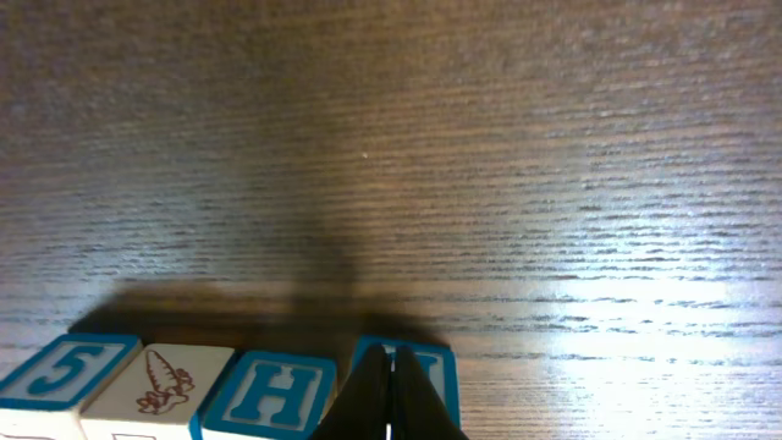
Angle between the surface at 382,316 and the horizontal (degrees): 0°
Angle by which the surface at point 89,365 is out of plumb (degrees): 3°
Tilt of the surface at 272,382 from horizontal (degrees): 89°
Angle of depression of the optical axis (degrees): 67°
